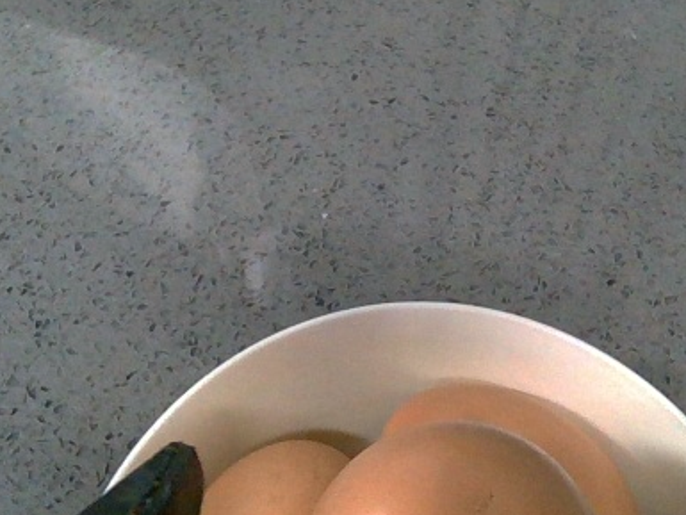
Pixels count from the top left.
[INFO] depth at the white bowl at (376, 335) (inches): 5.6
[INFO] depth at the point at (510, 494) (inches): 3.1
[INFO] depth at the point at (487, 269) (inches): 8.2
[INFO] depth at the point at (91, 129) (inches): 10.0
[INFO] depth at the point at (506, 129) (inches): 9.8
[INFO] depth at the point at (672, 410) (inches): 4.9
